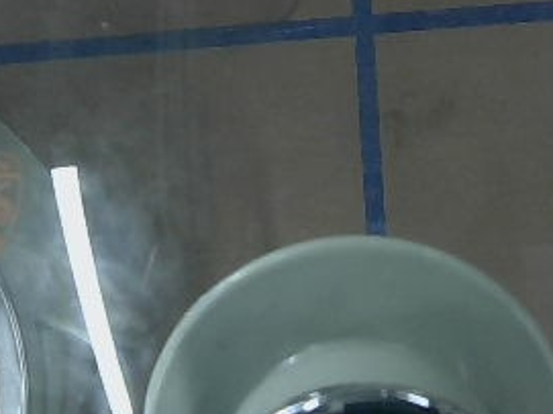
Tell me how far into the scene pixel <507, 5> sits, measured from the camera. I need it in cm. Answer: about 46.2 centimetres
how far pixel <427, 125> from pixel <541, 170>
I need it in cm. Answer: about 6.3 centimetres
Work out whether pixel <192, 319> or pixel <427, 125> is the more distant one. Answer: pixel <427, 125>
